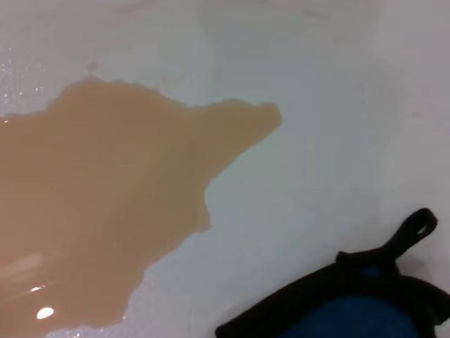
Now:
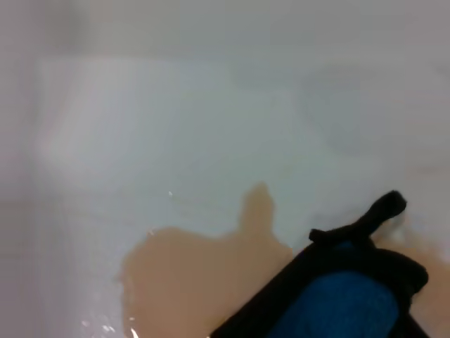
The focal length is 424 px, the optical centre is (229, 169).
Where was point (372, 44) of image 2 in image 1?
out of view
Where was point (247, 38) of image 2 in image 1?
out of view
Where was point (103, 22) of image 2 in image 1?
out of view
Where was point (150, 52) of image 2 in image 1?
out of view
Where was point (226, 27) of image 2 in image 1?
out of view
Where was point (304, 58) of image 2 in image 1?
out of view
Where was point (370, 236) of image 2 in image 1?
moved
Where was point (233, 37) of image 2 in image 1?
out of view
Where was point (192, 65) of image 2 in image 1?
out of view
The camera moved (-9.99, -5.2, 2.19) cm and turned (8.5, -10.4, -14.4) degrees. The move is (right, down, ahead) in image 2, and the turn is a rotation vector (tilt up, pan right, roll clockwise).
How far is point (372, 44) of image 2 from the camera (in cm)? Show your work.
Match in image 1: out of view, so can't triangulate
Estimated depth ~ 26.6 cm
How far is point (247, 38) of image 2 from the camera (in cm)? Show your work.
Match in image 1: out of view, so can't triangulate
Estimated depth ~ 27.7 cm
